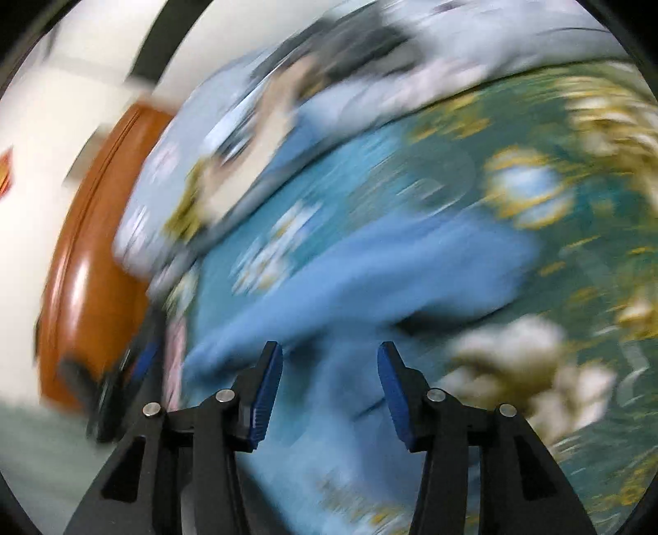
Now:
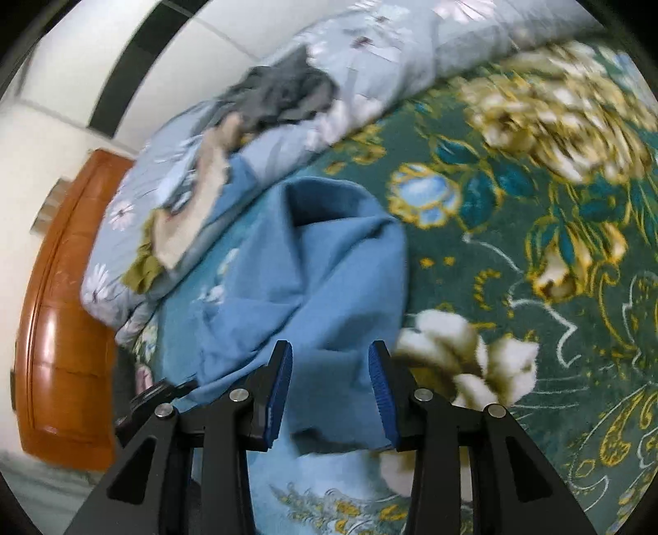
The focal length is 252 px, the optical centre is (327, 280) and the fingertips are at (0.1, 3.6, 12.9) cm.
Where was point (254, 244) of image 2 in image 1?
[317, 204]
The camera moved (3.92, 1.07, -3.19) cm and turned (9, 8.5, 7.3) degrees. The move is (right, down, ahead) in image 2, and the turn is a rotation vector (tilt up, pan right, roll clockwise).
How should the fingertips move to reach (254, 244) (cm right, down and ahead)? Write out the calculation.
Match in image 1: (317, 204)
Lens distortion: too large to triangulate
Depth: about 27.3 cm
Right of the camera: about -8.2 cm
Down from the camera: about -4.1 cm
From the fingertips = (right, down, depth) - fingertips = (-8.2, -4.1, 27.3) - (0.1, 3.6, 12.9) = (-8.3, -7.7, 14.4) cm
Would closing now pinch that exact spot? no
